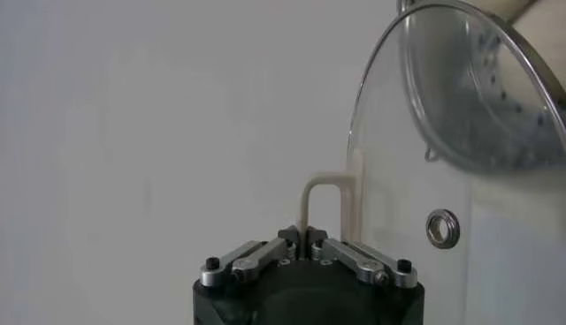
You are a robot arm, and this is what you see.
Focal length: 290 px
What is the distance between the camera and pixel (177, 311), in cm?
58.6 centimeters.
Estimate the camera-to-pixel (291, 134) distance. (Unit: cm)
52.3 centimeters.
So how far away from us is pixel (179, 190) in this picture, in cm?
55.3 centimeters.
